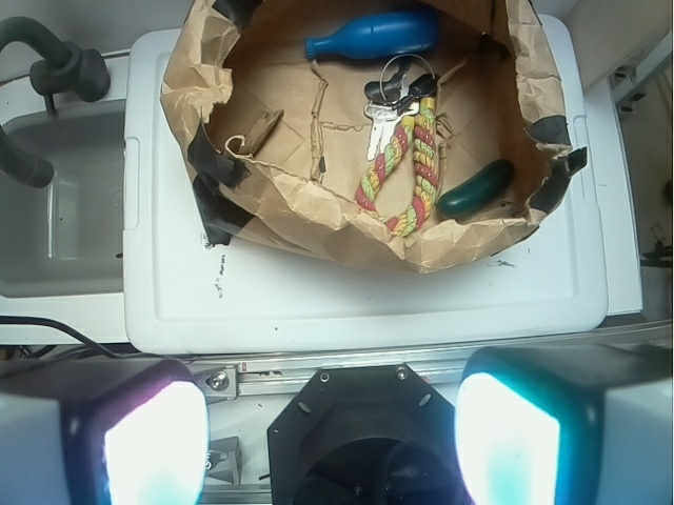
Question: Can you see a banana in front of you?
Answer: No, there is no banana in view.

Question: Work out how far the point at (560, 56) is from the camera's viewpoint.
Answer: It's 31.1 cm away.

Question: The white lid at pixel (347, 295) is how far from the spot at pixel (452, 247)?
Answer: Roughly 11.6 cm.

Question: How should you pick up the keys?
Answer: Grip the braided rope loop and lift gently.

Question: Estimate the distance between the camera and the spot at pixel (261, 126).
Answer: I'd estimate 30.5 cm.

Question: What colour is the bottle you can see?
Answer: The bottle is blue.

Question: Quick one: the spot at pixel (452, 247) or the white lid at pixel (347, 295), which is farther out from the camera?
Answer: The farther one is the white lid.

